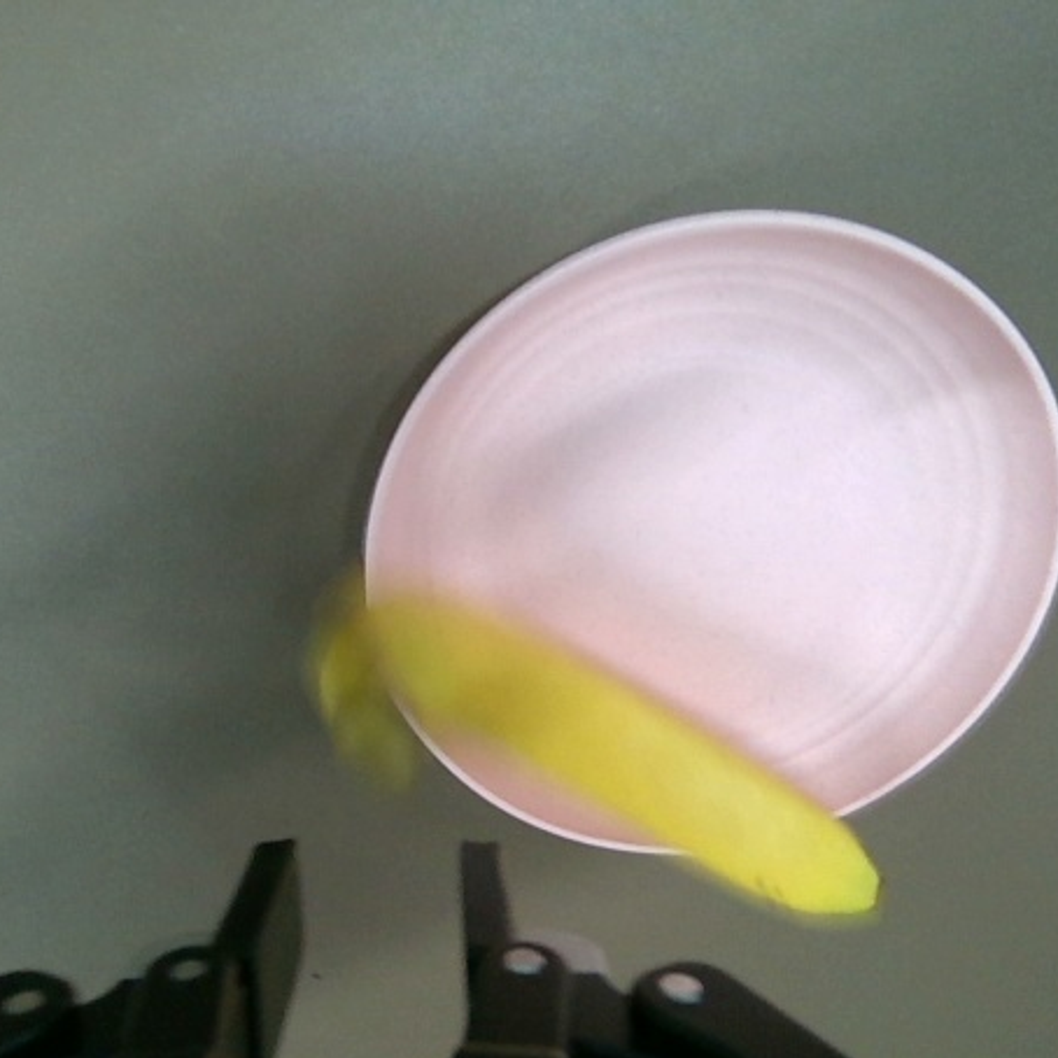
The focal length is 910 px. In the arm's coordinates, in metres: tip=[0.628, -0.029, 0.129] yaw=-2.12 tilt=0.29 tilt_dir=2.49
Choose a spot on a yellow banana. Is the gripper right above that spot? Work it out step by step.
Yellow banana: pixel (469, 674)
Spot straight below the gripper: (407, 613)
Offset right in the image ≈ 0.018 m
Offset up in the image ≈ 0.013 m (as if seen from straight overhead; perspective puts the point's pixel below the landing spot)
Image right, in the arm's axes = (cos(yaw), sin(yaw)) = (cos(-2.12), sin(-2.12)) = (-0.522, -0.853)
Image up, in the arm's axes = (-sin(yaw), cos(yaw)) = (0.853, -0.522)
Move = offset right * image right + offset up * image up = 0.018 * (-0.522, -0.853) + 0.013 * (0.853, -0.522) = (0.002, -0.022) m
Goal = tip + move = (0.628, -0.029) + (0.002, -0.022) = (0.630, -0.051) m
Distance to move = sqrt(0.002^2 + (-0.022)^2) = 0.022 m
Lined up (within 0.02 m)? 0.022 >= 0.02, so no
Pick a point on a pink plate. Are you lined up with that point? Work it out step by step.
Pink plate: pixel (749, 453)
Spot straight below the gripper: (407, 613)
Offset right in the image ≈ 0.101 m
Offset up in the image ≈ 0.045 m
Image right, in the arm's axes = (cos(yaw), sin(yaw)) = (cos(-2.12), sin(-2.12)) = (-0.522, -0.853)
Image up, in the arm's axes = (-sin(yaw), cos(yaw)) = (0.853, -0.522)
Move = offset right * image right + offset up * image up = 0.101 * (-0.522, -0.853) + 0.045 * (0.853, -0.522) = (-0.014, -0.110) m
Goal = tip + move = (0.628, -0.029) + (-0.014, -0.110) = (0.614, -0.139) m
Distance to move = sqrt((-0.014)^2 + (-0.110)^2) = 0.111 m
Lined up (within 0.02 m)? 0.111 >= 0.02, so no
